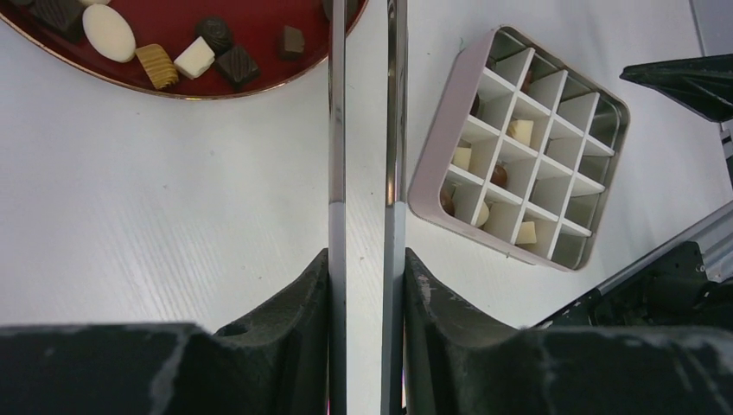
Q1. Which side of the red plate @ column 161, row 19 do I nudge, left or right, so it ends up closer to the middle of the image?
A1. Left

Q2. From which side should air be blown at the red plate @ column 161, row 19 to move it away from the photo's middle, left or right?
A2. Right

